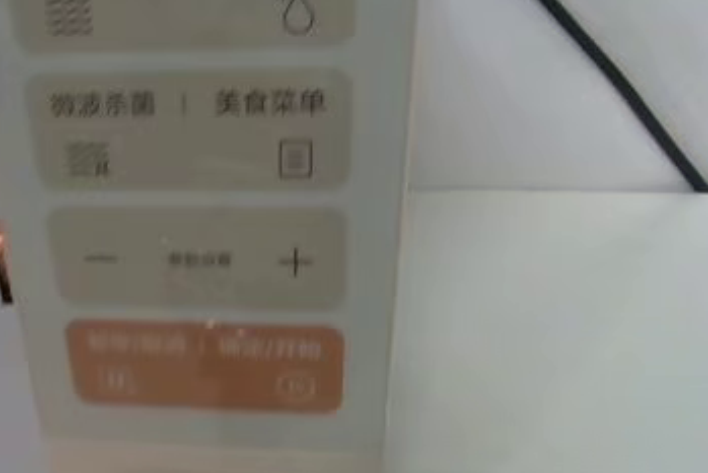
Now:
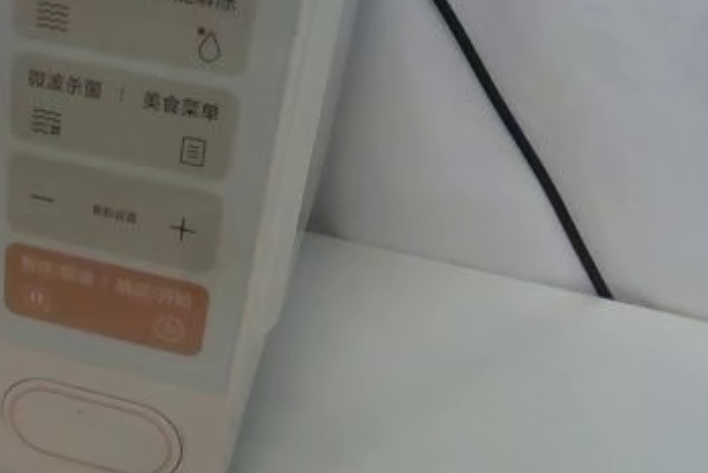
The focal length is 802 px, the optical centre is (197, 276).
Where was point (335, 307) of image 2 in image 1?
[415, 271]
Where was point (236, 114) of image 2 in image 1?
[349, 97]
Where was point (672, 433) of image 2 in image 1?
out of view
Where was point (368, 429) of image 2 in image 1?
[504, 414]
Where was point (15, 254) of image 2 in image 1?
[78, 333]
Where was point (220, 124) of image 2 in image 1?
[328, 116]
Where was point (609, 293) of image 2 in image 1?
[707, 186]
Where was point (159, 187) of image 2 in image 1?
[255, 215]
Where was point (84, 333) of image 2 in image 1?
[185, 411]
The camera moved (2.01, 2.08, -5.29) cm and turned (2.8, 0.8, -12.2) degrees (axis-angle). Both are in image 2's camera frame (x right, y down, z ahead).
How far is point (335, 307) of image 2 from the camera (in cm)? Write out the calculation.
Same point in image 1: (415, 271)
Lens distortion: small
Corrected for the turn = (415, 271) rotated by (-2.8, -0.8, 12.2) degrees = (396, 355)
Disparity in x = 396 - 335 = 61 px
Pixels from centre = 396 - 197 = 199 px
Depth = (focal length * move right - pixels from centre * move ahead) / disparity = (802 * 2.01 - 199 * (-5.29)) / 61 = (1612.02 - (-1052.71)) / 61 = 2664.73 / 61 = 43.7 cm
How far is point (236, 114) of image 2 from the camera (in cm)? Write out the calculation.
Same point in image 1: (349, 97)
Lens distortion: small
Corrected for the turn = (349, 97) rotated by (-2.8, -0.8, 12.2) degrees = (366, 172)
Disparity in x = 366 - 236 = 130 px
Pixels from centre = 366 - 197 = 169 px
Depth = (focal length * move right - pixels from centre * move ahead) / disparity = (802 * 2.01 - 169 * (-5.29)) / 130 = (1612.02 - (-894.01)) / 130 = 2506.03 / 130 = 19.3 cm
